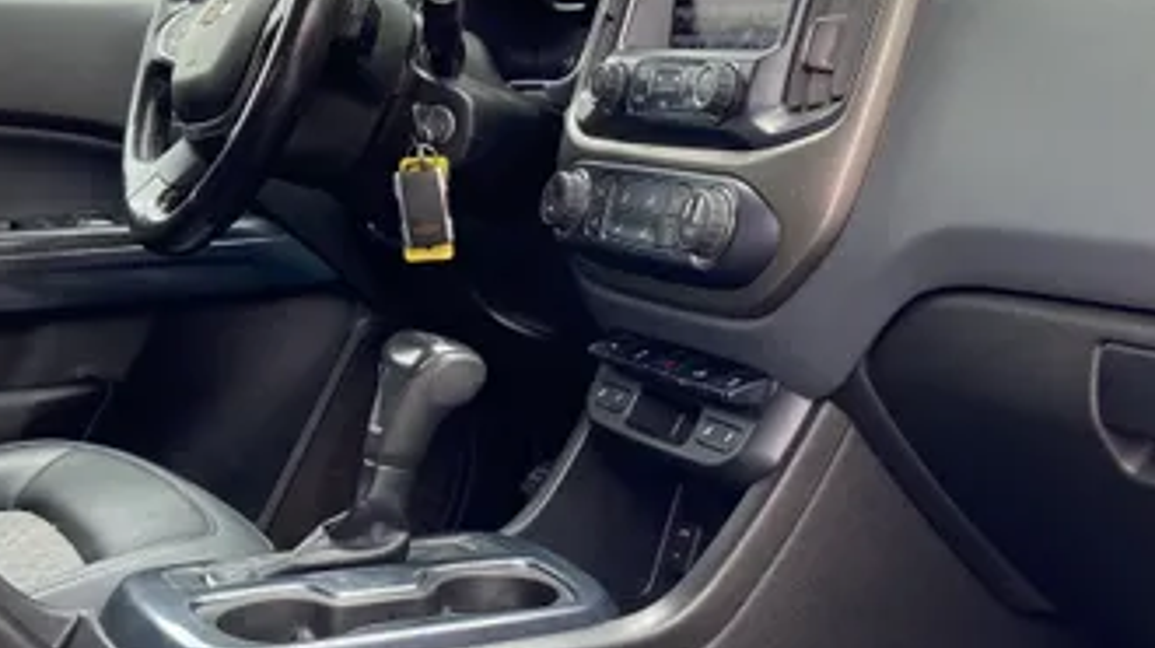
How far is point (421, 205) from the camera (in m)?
1.94
